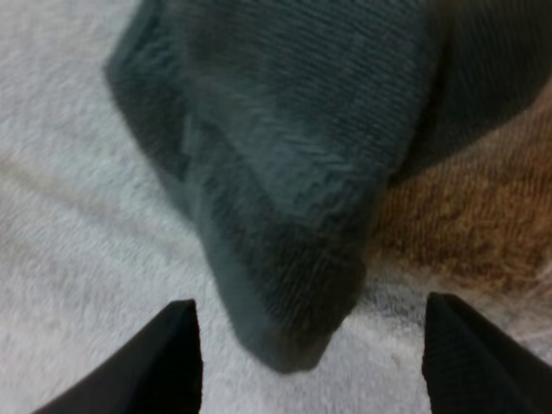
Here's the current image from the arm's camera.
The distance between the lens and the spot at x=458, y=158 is twenty-two centimetres.
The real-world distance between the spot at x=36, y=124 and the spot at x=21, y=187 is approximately four centimetres.
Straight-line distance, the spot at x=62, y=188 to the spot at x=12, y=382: twelve centimetres.
